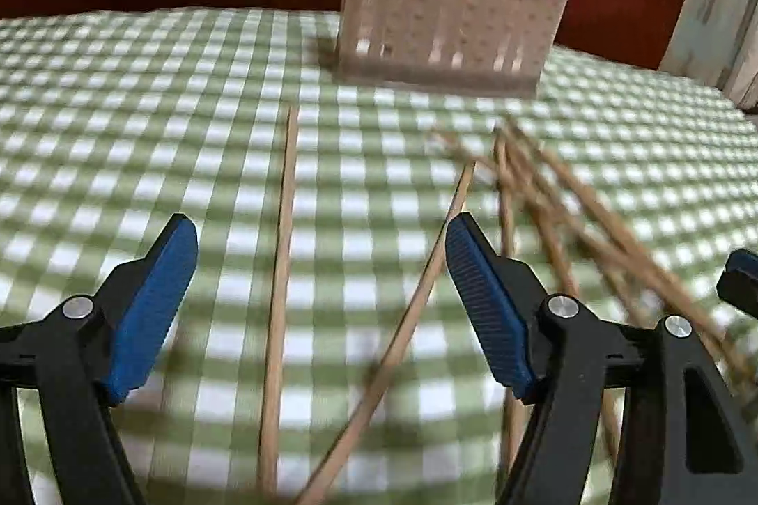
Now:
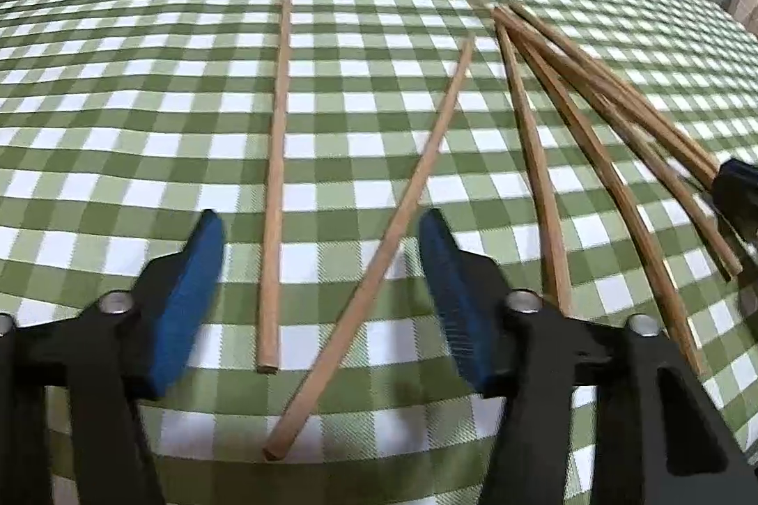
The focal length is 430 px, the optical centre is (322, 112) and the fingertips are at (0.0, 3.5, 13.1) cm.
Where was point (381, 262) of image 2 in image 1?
[367, 406]
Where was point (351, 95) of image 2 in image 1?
[350, 232]
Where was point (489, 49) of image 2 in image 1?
[485, 181]
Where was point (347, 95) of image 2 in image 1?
[347, 231]
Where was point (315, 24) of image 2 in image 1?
[321, 145]
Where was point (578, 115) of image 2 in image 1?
[561, 253]
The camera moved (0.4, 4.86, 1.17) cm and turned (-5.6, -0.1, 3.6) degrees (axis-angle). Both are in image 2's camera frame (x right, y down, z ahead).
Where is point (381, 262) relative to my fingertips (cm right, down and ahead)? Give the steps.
Same point in image 1: (367, 406)
Lens distortion: too large to triangulate
Estimated depth ≈ 13.3 cm
Right of the camera ≈ 1.9 cm
Down from the camera ≈ 4.9 cm
Offset = (right, down, depth) − fingertips = (1.9, 4.9, 13.3) − (0.0, 3.5, 13.1) = (1.9, 1.4, 0.2) cm
Between the fingers? maybe
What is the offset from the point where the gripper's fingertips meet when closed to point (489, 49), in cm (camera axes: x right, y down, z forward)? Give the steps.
Same point in image 1: (485, 181)
Lens distortion: too large to triangulate
Estimated depth ≈ 25.0 cm
Right of the camera ≈ 10.3 cm
Down from the camera ≈ -3.9 cm
Offset = (right, down, depth) − fingertips = (10.3, -3.9, 25.0) − (0.0, 3.5, 13.1) = (10.3, -7.4, 11.9) cm
Between the fingers? no
